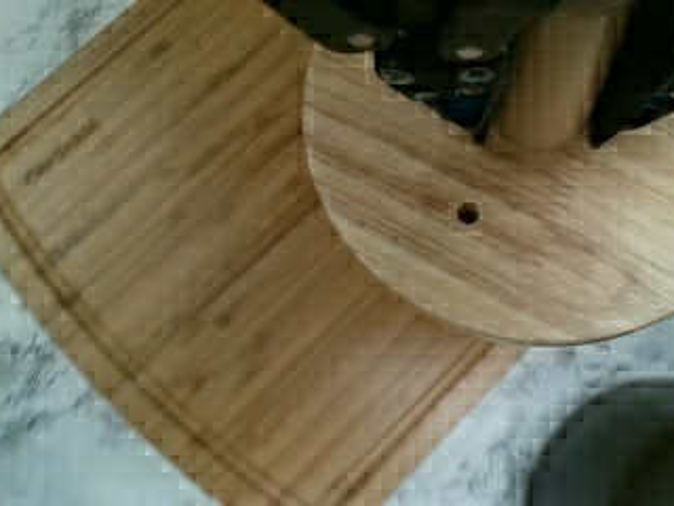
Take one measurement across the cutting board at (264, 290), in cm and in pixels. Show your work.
Actual size ~ 29.2 cm
Opposite edges: (72, 60), (412, 468)
Size in pixels = sqrt((412 - 72)**2 + (468 - 60)**2) = 531 px
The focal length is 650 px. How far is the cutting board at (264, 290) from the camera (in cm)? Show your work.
Distance from the camera = focal length * actual size / size in pixels = 650 * 29.2 / 531 = 35.7 cm
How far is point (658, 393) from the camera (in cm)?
29.4
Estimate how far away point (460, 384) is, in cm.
34.3
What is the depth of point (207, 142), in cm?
35.9
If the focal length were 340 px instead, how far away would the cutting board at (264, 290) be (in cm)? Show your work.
Distance from the camera = focal length * actual size / size in pixels = 340 * 29.2 / 531 = 18.7 cm
